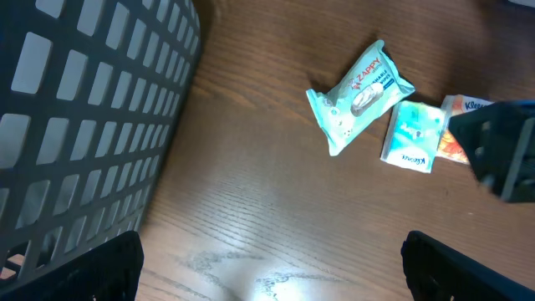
Horizontally, the teal wipes pack seen at 372,88 is offset from the gripper to the right.
In the pointing direction, the distance still to close between the jaws and the teal wipes pack seen at 372,88 is 22.6 cm.
